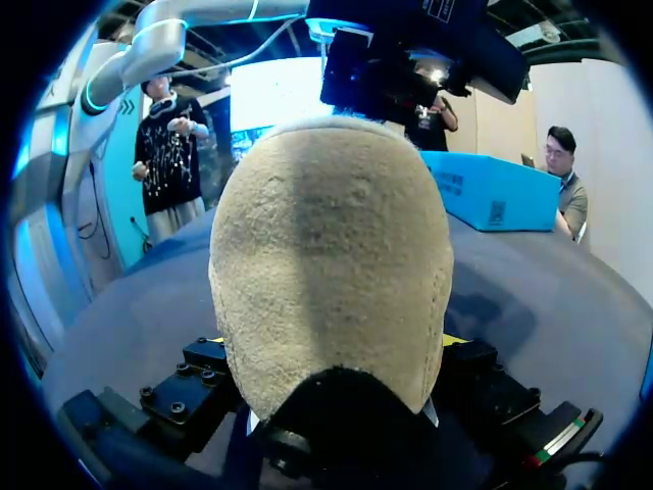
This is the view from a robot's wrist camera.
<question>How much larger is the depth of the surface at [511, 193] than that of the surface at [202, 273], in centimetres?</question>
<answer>7.6</answer>
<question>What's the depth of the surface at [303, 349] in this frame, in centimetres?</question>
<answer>5.3</answer>
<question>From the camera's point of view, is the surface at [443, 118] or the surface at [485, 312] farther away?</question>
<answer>surface at [443, 118]</answer>
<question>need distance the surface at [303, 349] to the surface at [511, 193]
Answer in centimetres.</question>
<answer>44.8</answer>
